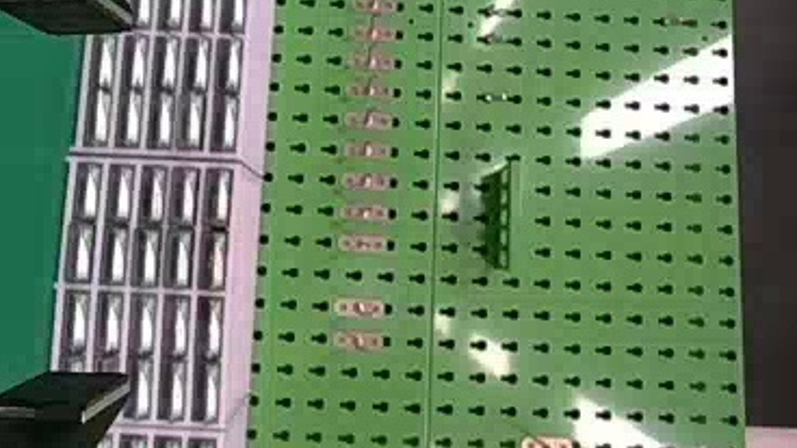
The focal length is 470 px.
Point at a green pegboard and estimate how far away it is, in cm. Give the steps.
Position in the image: (566, 340)
Opposite edges: (267, 199), (735, 199)
Apparent span = 735 - 267 = 468 px
Real span ≈ 76.5 cm
Depth = focal length · real span / apparent span = 470 · 76.5 / 468 = 76.8 cm
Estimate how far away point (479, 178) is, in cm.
75.6
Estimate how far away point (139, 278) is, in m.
0.578
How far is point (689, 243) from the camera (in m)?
0.749
